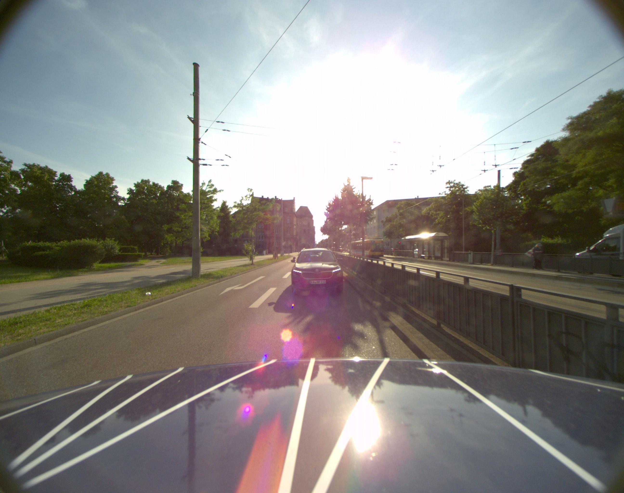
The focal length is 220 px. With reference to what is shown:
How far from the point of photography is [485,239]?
3047 centimetres

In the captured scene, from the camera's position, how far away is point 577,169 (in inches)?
622

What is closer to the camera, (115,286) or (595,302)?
(595,302)

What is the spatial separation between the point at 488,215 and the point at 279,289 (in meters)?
16.0

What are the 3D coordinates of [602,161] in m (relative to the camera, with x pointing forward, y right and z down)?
(14.23, 18.82, -5.65)

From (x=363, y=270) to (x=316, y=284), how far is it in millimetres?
2900

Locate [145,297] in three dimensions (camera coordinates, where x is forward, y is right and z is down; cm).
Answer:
(723, -552, 161)

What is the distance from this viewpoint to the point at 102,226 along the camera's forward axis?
29858 mm

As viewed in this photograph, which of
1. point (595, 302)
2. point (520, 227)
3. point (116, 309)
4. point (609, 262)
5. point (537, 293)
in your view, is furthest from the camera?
point (520, 227)

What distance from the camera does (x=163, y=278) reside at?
12.1m

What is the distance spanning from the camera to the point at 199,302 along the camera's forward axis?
23.6 feet

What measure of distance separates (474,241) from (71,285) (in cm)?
3940

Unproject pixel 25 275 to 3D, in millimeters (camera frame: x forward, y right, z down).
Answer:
(12810, -16836, 1522)

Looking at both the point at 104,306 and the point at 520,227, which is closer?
the point at 104,306

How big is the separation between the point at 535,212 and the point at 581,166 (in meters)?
18.1

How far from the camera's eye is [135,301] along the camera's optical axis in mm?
6884

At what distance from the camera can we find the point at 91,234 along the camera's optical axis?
92.0ft

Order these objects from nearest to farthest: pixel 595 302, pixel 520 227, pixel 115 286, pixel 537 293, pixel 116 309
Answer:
pixel 116 309, pixel 595 302, pixel 537 293, pixel 115 286, pixel 520 227

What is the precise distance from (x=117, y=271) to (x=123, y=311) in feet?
41.7

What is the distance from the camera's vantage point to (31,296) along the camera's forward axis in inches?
290

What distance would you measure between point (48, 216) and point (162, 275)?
24551 millimetres

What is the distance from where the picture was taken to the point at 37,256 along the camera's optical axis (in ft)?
55.5

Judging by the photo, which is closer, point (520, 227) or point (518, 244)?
point (518, 244)
